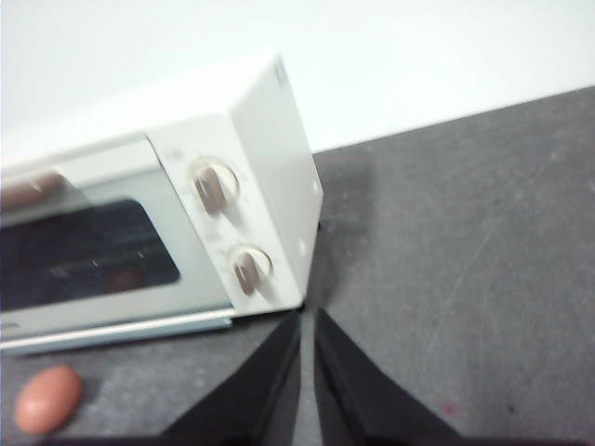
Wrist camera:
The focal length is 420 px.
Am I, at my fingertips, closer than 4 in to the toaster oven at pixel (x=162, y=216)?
no
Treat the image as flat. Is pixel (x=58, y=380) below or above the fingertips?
Pixel (x=58, y=380) appears below the fingertips in the image.
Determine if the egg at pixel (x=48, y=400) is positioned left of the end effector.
yes
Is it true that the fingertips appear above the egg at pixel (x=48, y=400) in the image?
Yes.
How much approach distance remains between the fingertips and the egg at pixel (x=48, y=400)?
The forward distance from the fingertips along the gripper's axis to the egg at pixel (x=48, y=400) is 16.7 cm.
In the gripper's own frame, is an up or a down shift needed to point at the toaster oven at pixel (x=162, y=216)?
For pointing at the toaster oven at pixel (x=162, y=216), the required vertical shift in gripper coordinates is down.
